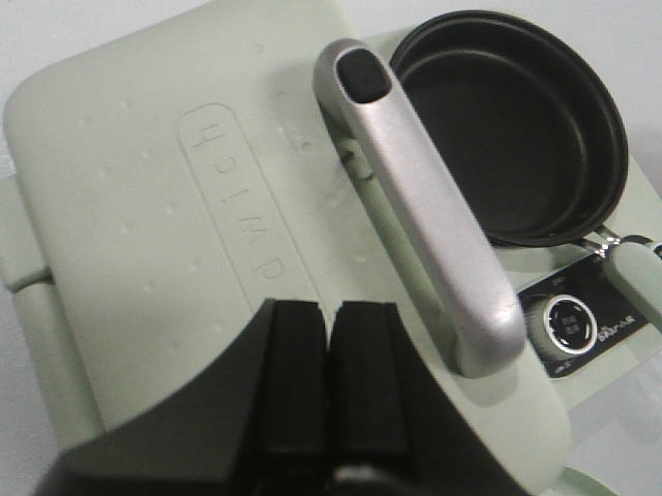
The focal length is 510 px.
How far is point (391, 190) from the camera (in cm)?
19.6
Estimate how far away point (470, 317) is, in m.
0.185
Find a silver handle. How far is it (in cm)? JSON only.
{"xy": [474, 289], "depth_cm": 18.4}
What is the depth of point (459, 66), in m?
0.352
